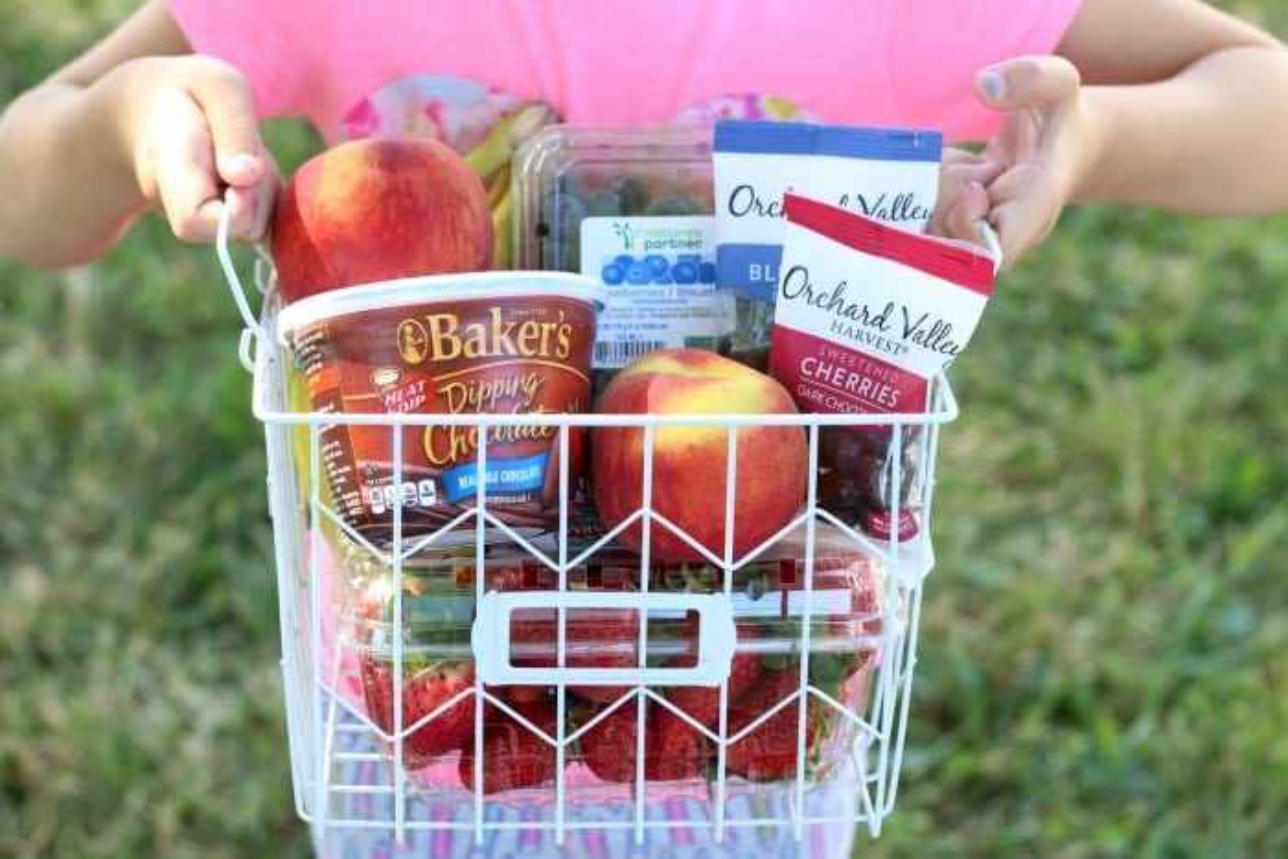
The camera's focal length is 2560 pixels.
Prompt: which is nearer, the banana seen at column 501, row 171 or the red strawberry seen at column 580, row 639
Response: red strawberry

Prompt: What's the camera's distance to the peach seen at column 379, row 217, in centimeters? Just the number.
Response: 84.8

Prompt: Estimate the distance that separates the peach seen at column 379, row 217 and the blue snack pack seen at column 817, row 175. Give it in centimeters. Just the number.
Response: 14.6

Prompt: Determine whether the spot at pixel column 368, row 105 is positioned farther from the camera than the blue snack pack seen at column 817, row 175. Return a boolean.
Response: True

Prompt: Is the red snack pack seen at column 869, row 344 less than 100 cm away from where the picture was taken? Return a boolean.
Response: True

